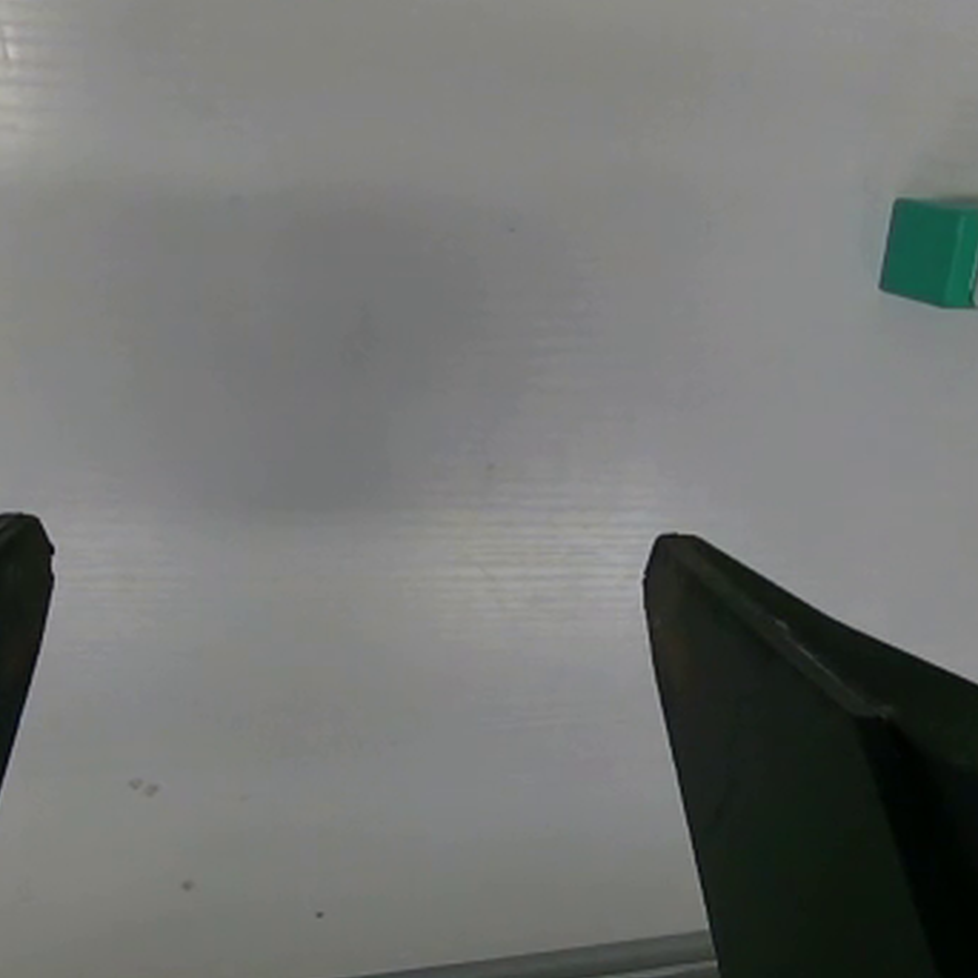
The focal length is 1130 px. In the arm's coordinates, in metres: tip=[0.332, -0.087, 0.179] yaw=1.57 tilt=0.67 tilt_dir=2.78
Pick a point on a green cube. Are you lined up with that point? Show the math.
Green cube: at (936, 235)
Spot straight below the gripper: (199, 331)
Error right in the image ≈ 0.217 m
Error up in the image ≈ 0.024 m
Image right, in the arm's axes = (cos(yaw), sin(yaw)) = (cos(1.57), sin(1.57)) = (0.001, 1.000)
Image up, in the arm's axes = (-sin(yaw), cos(yaw)) = (-1.000, 0.001)
Move = error right × image right + error up × image up = 0.217 × (0.001, 1.000) + 0.024 × (-1.000, 0.001) = (-0.024, 0.217) m
Target = tip + move = (0.332, -0.087) + (-0.024, 0.217) = (0.308, 0.130) m
Distance to move = √((-0.024)² + 0.217²) = 0.218 m
Lined up (within 0.02 m)? 0.218 ≥ 0.02, so no
